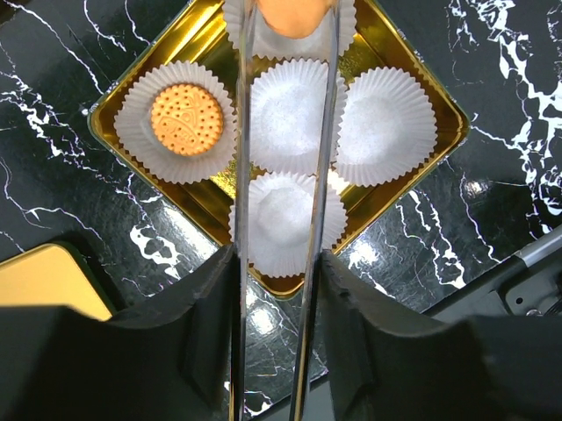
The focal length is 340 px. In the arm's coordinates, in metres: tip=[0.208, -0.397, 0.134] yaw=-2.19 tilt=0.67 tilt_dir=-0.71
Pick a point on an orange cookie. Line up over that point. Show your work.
Orange cookie: pixel (186, 117)
Spot straight below the gripper: (269, 214)
Error right in the image ≈ -0.056 m
Error up in the image ≈ 0.065 m
Image right, in the arm's axes = (cos(yaw), sin(yaw)) = (cos(-2.19), sin(-2.19)) = (-0.580, -0.814)
Image up, in the arm's axes = (-sin(yaw), cos(yaw)) = (0.814, -0.580)
Move = error right × image right + error up × image up = -0.056 × (-0.580, -0.814) + 0.065 × (0.814, -0.580) = (0.085, 0.008) m
Goal = tip + move = (0.208, -0.397) + (0.085, 0.008) = (0.293, -0.389) m
Distance to move = √(0.085² + 0.008²) = 0.085 m
Lined up to begin with (within 0.02 m)? 0.085 ≥ 0.02, so no
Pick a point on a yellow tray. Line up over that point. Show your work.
Yellow tray: pixel (196, 37)
Spot straight below the gripper: (269, 214)
Error right in the image ≈ -0.049 m
Error up in the image ≈ 0.116 m
Image right, in the arm's axes = (cos(yaw), sin(yaw)) = (cos(-2.19), sin(-2.19)) = (-0.580, -0.814)
Image up, in the arm's axes = (-sin(yaw), cos(yaw)) = (0.814, -0.580)
Move = error right × image right + error up × image up = -0.049 × (-0.580, -0.814) + 0.116 × (0.814, -0.580) = (0.123, -0.027) m
Goal = tip + move = (0.208, -0.397) + (0.123, -0.027) = (0.331, -0.424) m
Distance to move = √(0.123² + (-0.027)²) = 0.126 m
Lined up to begin with (within 0.02 m)? 0.126 ≥ 0.02, so no
